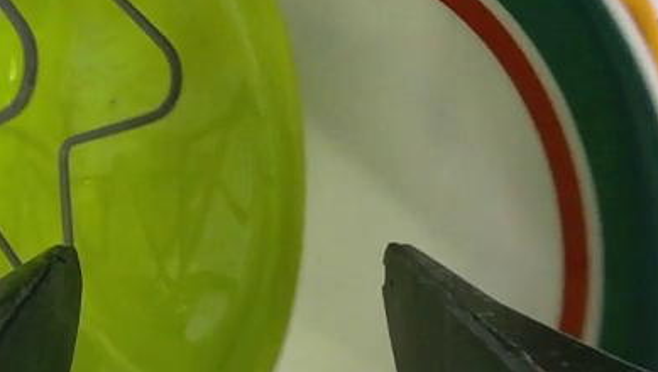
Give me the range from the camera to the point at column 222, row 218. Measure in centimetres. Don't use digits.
fourteen centimetres
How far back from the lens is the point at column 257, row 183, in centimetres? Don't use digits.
thirteen centimetres
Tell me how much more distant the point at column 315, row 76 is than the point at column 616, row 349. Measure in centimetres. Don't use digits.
four centimetres
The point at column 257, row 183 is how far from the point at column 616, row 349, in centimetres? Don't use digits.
seven centimetres
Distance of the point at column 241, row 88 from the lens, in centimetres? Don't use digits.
fourteen centimetres
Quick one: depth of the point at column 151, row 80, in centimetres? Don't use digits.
sixteen centimetres
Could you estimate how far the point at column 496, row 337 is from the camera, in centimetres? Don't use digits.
nine centimetres
